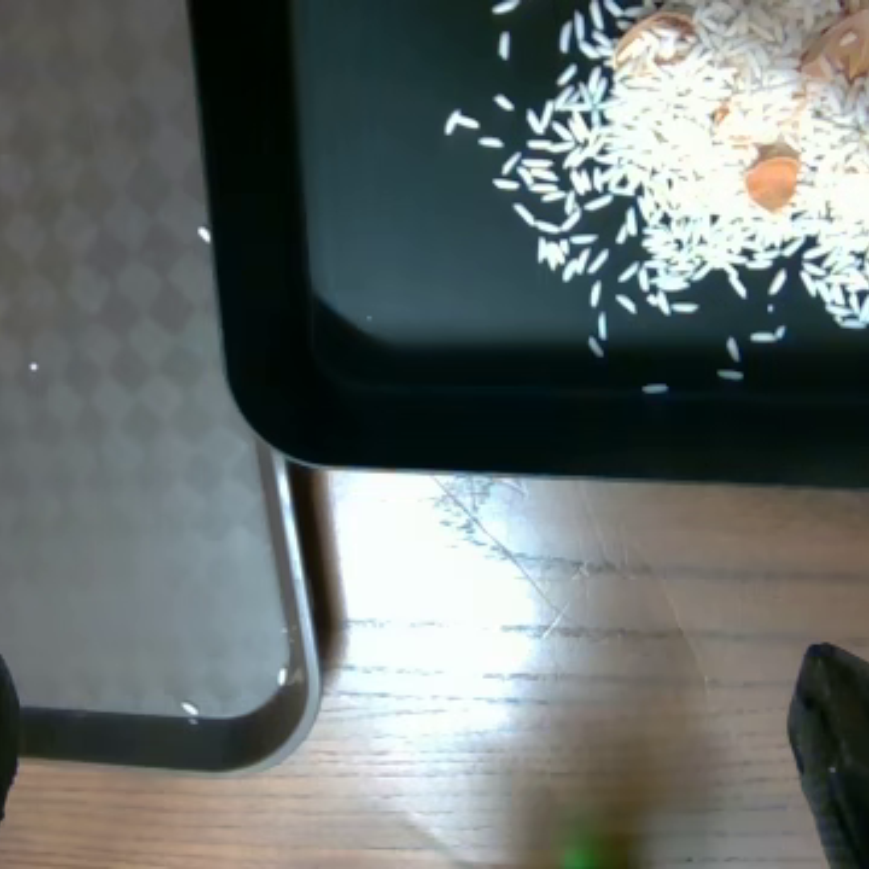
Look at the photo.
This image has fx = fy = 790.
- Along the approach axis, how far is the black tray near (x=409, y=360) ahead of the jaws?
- About 5.6 in.
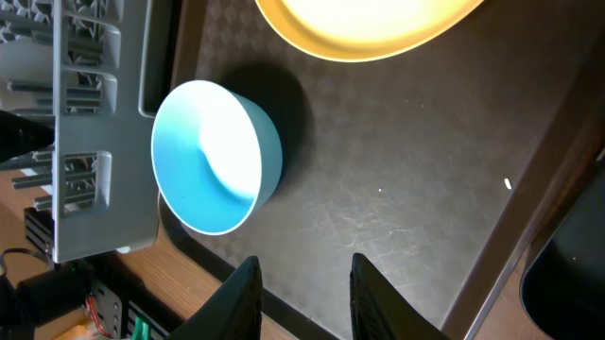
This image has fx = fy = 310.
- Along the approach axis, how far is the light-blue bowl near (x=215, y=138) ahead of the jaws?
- About 7.8 in.
